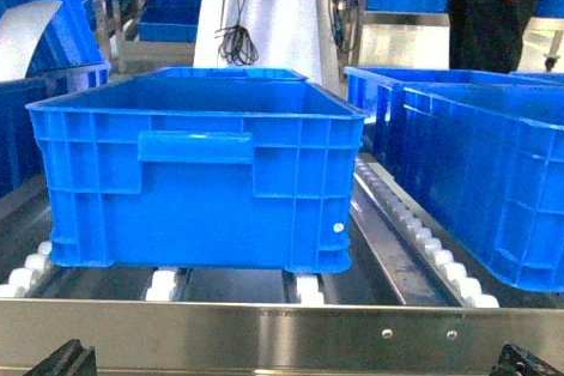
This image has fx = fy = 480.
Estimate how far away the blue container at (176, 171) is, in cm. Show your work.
Real size ≈ 29.0 cm
Opposite edges: (45, 169), (351, 176)
Size in the image = √((351 − 45)² + (176 − 169)²) = 306 px
Distance from the camera = focal length × real size / size in the image = 480 × 29.0 / 306 = 45.5 cm
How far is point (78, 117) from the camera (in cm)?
43.3
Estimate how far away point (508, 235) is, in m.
0.490
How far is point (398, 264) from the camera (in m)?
0.483
